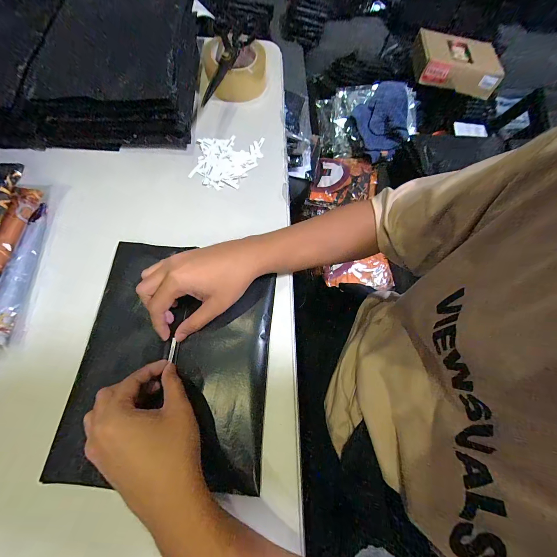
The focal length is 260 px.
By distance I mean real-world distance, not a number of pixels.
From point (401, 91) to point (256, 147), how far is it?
0.75 m

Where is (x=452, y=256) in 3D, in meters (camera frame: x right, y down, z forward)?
(0.209, -0.027, 0.315)

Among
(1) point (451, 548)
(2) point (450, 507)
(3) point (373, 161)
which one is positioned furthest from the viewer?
(3) point (373, 161)

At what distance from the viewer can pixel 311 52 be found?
110.9 centimetres

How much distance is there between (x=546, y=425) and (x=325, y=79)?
4.295 feet

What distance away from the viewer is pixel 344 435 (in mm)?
414

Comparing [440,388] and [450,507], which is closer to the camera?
[450,507]

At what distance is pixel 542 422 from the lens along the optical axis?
0.634 ft

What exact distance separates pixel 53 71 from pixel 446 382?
649 millimetres

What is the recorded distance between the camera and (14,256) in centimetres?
34.5

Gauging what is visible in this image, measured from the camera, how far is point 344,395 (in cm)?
43.2

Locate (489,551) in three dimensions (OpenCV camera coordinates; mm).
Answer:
(157, 203, 195)

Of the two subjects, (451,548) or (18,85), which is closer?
(451,548)

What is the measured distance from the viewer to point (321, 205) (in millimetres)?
838

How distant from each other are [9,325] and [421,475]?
1.688ft

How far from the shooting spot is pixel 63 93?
0.38 metres

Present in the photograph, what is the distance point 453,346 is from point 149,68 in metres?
0.52

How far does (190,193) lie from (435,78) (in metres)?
0.97

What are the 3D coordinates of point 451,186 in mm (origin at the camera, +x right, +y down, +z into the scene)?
(210, -112, 317)

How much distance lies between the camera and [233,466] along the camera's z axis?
0.28m

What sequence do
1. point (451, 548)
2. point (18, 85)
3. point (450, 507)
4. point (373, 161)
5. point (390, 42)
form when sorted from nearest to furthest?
1. point (451, 548)
2. point (450, 507)
3. point (18, 85)
4. point (373, 161)
5. point (390, 42)

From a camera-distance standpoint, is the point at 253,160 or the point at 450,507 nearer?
the point at 450,507

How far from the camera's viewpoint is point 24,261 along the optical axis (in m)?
0.35
